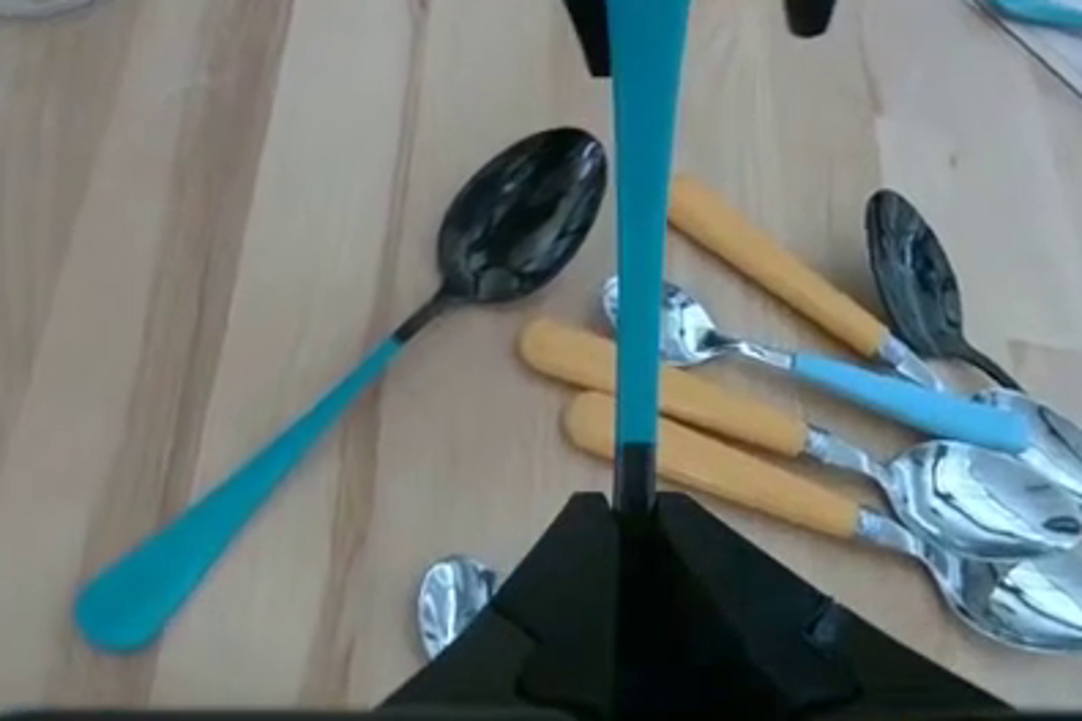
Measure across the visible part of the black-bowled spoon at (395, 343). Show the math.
Physical size ≈ 20.1 cm
Endpoints: (94, 645), (596, 143)
Size in the image = √((596 − 94)² + (645 − 143)²) = 710 px
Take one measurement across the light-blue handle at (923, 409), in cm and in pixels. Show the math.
Physical size ≈ 8.4 cm
Endpoints: (794, 370), (1027, 440)
Size in the image = √((1027 − 794)² + (440 − 370)²) = 243 px
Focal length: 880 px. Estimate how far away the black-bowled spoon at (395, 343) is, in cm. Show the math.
Distance = focal length × physical size / size in the image = 880 × 20.1 / 710 = 24.9 cm
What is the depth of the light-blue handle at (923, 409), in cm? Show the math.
Distance = focal length × physical size / size in the image = 880 × 8.4 / 243 = 30.4 cm
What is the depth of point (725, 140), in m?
0.338
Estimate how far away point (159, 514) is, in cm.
22.9
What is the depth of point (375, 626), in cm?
23.2
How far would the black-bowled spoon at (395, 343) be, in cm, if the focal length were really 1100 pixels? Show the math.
Distance = focal length × physical size / size in the image = 1100 × 20.1 / 710 = 31.1 cm
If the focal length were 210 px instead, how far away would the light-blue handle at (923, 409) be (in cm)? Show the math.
Distance = focal length × physical size / size in the image = 210 × 8.4 / 243 = 7.3 cm
